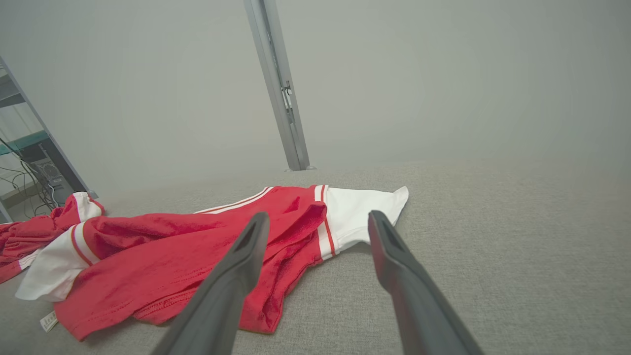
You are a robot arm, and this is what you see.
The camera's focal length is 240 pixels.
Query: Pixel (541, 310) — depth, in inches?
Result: 6.5 in
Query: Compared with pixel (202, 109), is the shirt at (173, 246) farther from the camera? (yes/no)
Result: no
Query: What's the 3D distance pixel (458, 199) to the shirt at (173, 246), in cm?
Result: 32.3 cm
